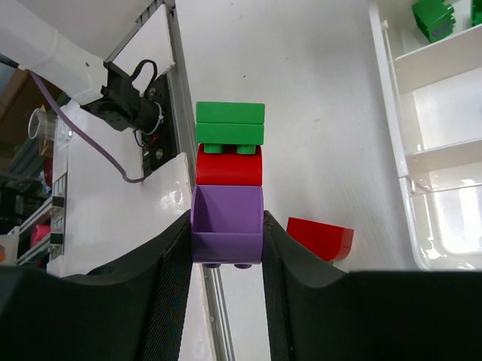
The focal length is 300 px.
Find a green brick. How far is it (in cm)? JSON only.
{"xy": [209, 112], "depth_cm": 13.4}
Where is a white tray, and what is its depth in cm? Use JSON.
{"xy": [431, 80], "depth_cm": 28.5}
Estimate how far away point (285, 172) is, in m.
0.381
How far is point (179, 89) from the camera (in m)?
0.569
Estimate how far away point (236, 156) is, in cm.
13.9
